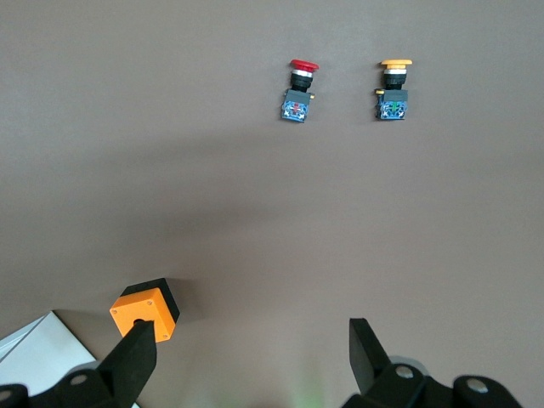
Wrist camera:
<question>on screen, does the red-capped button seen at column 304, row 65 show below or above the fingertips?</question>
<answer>Above</answer>
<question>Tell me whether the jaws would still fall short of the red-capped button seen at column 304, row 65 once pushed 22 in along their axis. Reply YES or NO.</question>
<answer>NO</answer>
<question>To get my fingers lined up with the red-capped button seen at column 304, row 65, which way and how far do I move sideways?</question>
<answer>Right: 5.3 cm</answer>
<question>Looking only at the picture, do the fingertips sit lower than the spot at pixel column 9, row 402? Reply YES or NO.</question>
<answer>NO</answer>
